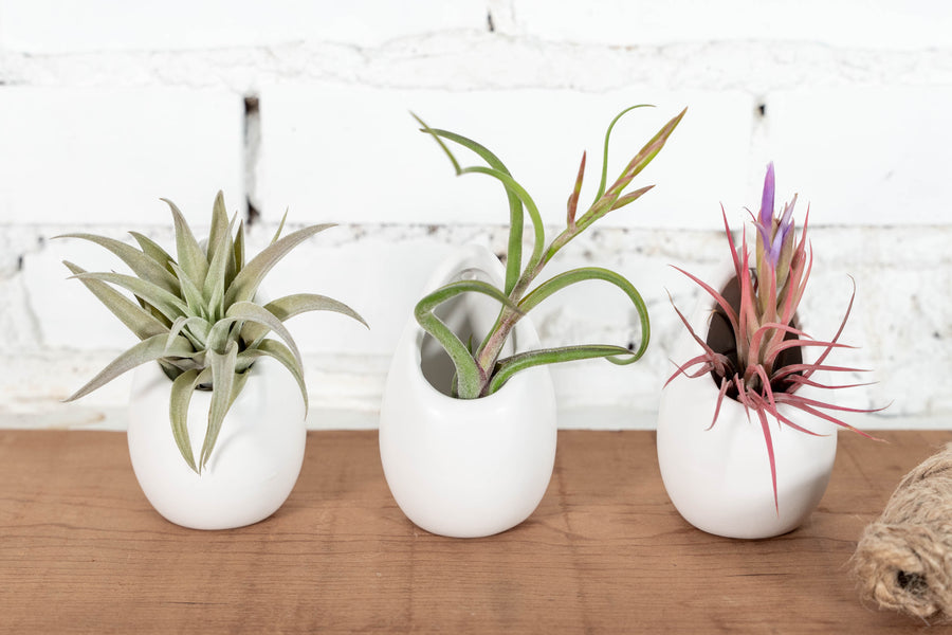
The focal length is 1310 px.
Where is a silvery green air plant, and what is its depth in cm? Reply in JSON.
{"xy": [201, 314], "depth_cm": 52.3}
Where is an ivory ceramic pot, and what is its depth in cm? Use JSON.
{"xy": [467, 434], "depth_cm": 51.3}
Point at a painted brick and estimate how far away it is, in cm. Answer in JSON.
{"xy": [519, 127], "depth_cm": 61.5}
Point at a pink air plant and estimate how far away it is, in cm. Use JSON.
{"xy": [769, 328], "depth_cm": 51.3}
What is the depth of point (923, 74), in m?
0.620
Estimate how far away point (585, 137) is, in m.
0.617
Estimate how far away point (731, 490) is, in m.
0.521
